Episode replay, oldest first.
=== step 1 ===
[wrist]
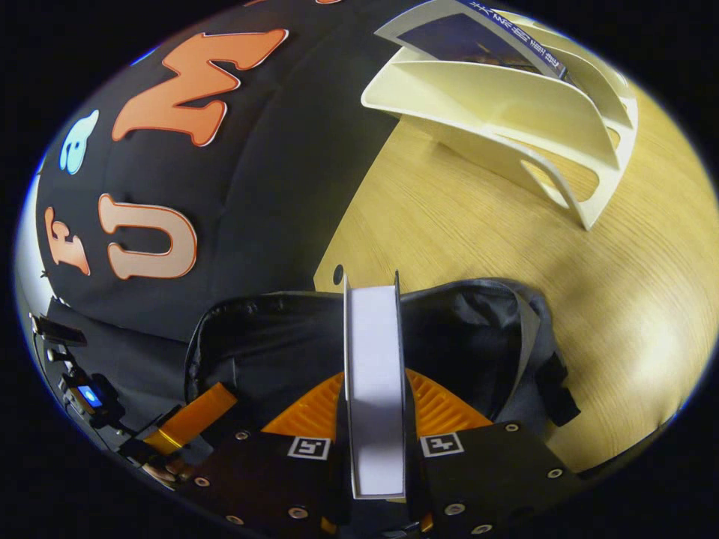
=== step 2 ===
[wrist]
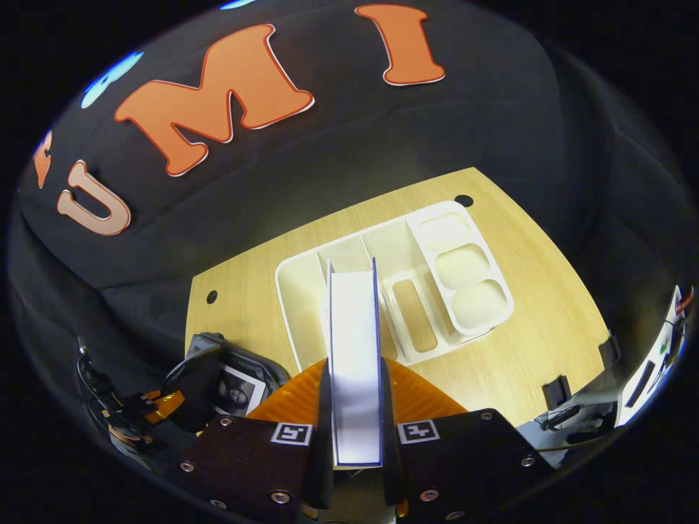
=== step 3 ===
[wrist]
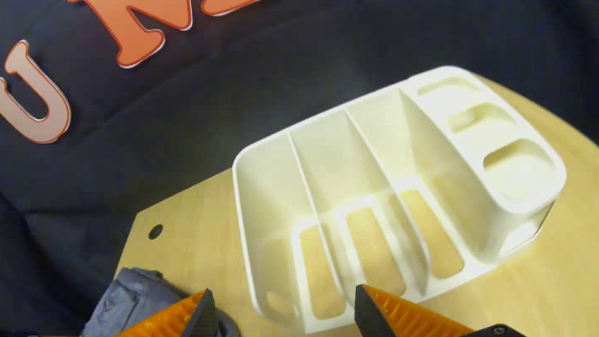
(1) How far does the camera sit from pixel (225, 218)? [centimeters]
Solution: 54.8 centimeters from the camera.
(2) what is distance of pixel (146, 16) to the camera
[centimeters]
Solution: Maybe 36.0 centimeters.
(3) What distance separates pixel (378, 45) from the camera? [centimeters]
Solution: It's roughly 51.4 centimeters from the lens.
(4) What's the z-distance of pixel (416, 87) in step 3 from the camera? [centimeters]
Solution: It's 29.7 centimeters away.
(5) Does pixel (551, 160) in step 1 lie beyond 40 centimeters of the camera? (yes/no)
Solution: no
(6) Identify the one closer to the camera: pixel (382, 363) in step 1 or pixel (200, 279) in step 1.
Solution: Pixel (382, 363) in step 1 is closest.
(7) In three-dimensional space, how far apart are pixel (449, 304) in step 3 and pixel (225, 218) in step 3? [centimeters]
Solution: Straight line: 46.2 centimeters.
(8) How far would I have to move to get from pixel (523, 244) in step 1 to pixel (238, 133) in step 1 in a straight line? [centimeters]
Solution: It's about 53.3 centimeters.
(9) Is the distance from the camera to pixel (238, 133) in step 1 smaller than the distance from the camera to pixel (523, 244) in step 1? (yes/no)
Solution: no
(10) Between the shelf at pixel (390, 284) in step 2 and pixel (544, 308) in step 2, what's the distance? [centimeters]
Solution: Around 34.1 centimeters, point to point.
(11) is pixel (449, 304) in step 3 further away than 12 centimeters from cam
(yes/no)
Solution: yes
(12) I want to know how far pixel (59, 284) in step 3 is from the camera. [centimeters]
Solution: About 55.6 centimeters from the camera.
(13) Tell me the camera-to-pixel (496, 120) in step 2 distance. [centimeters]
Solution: 42.3 centimeters.
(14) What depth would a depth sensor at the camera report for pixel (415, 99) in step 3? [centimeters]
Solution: I'd say 29.0 centimeters.
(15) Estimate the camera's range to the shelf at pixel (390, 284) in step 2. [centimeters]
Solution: The shelf at pixel (390, 284) in step 2 sits about 48.5 centimeters away.
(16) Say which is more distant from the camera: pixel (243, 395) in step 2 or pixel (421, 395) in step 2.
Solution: That's pixel (243, 395) in step 2.
